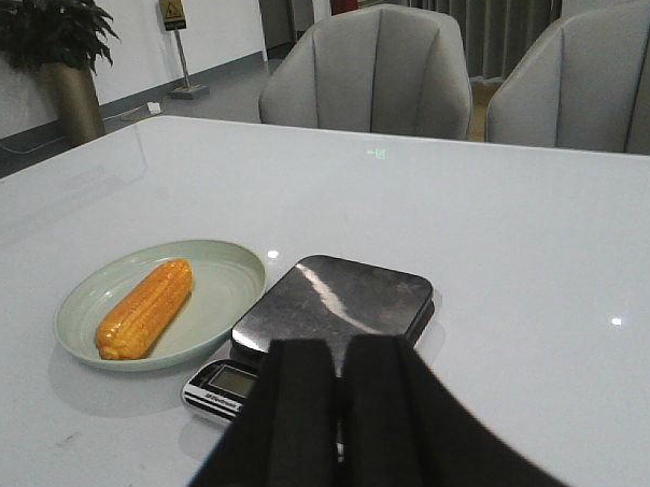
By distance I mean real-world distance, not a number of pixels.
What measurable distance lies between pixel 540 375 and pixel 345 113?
3.116 feet

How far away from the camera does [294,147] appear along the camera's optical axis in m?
0.922

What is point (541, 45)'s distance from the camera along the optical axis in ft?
3.357

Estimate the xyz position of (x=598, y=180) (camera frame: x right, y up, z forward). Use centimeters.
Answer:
(36.2, 8.4, 70.4)

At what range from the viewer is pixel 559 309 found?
19.04 inches

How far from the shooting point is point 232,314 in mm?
505

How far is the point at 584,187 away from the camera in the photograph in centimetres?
68.9

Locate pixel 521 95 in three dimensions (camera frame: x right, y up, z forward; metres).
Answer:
(0.379, 0.287, 1.023)

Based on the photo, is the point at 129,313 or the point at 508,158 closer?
the point at 129,313

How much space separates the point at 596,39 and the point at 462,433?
44.43 inches

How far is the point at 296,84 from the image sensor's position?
123.4cm

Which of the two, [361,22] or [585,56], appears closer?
[585,56]

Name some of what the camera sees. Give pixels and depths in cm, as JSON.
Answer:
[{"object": "scale", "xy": [340, 296], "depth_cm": 46.3}]

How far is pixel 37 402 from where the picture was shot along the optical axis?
44.0 centimetres

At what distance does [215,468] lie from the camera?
71 millimetres

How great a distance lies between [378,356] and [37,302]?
570 mm

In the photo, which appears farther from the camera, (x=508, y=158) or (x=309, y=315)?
(x=508, y=158)

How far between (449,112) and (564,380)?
0.759 m
